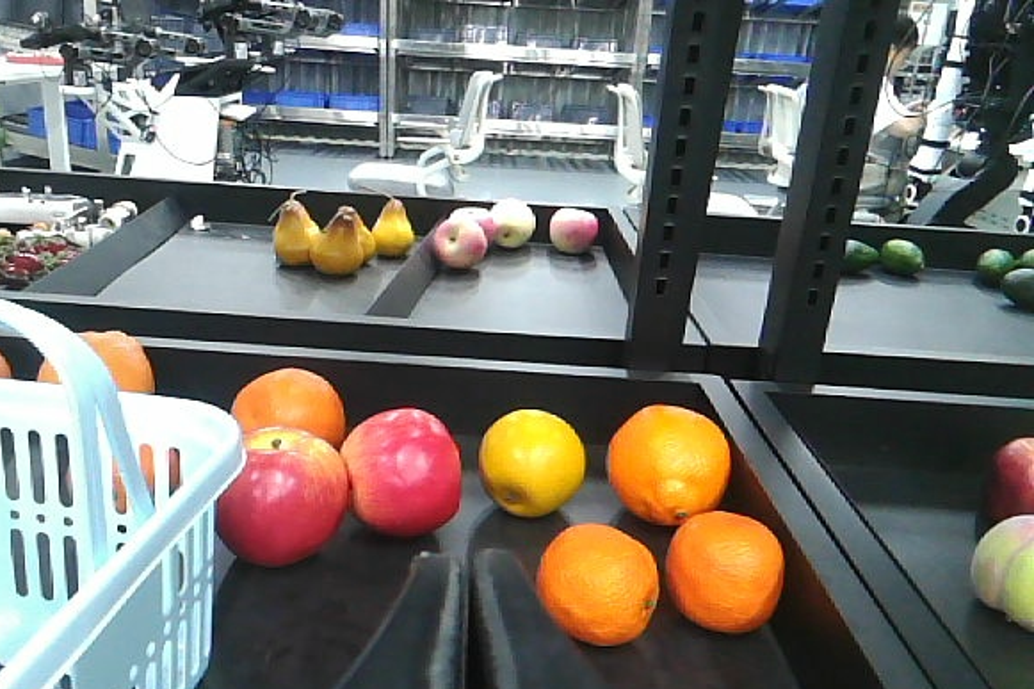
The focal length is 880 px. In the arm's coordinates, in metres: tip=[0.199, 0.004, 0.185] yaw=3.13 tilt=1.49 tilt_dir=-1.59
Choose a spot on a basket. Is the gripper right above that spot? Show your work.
Basket: at (75, 607)
Spot straight below the gripper: below the image
Offset right in the image ~ -0.119 m
Offset up in the image ~ 0.151 m
Image right, in the arm's axes = (cos(yaw), sin(yaw)) = (cos(3.13), sin(3.13)) = (-1.000, 0.012)
Image up, in the arm's axes = (-sin(yaw), cos(yaw)) = (-0.012, -1.000)
Move = offset right * image right + offset up * image up = -0.119 * (-1.000, 0.012) + 0.151 * (-0.012, -1.000) = (0.117, -0.152) m
Target = tip + move = (0.199, 0.004) + (0.117, -0.152) = (0.316, -0.148) m
Length of the move = sqrt(0.117**2 + (-0.152)**2) = 0.192 m
Lined up (within 0.02 m)? 0.192 >= 0.02, so no
